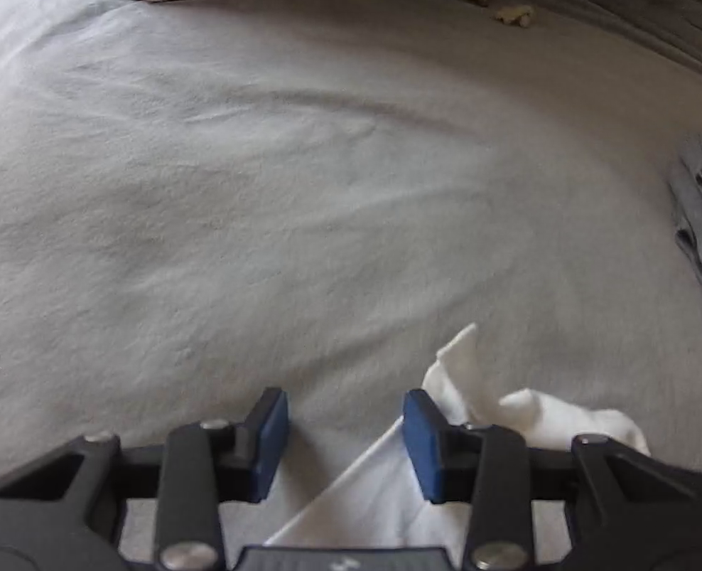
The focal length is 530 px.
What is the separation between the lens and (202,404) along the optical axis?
15.1cm

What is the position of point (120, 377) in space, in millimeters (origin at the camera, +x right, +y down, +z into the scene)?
(-72, 29, 153)

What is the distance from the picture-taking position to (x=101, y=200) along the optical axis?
212mm

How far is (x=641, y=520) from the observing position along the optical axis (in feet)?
0.202

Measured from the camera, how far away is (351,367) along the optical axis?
6.54 inches

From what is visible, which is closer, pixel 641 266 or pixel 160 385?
pixel 160 385

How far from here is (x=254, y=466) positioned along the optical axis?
9.5cm

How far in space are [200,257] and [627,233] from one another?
0.195 m

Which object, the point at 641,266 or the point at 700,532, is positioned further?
the point at 641,266

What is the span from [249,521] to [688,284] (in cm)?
21.2

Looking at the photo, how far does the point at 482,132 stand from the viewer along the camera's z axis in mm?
281

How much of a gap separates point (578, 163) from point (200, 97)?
0.218m

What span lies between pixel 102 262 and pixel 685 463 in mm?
224

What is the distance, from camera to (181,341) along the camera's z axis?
0.543ft

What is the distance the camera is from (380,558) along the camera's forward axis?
61mm

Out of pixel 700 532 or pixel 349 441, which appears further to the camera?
pixel 349 441

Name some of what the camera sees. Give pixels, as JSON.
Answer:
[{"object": "white garment", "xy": [499, 419]}]

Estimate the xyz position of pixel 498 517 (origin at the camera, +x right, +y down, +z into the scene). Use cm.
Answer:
(2.1, 3.4, 7.0)
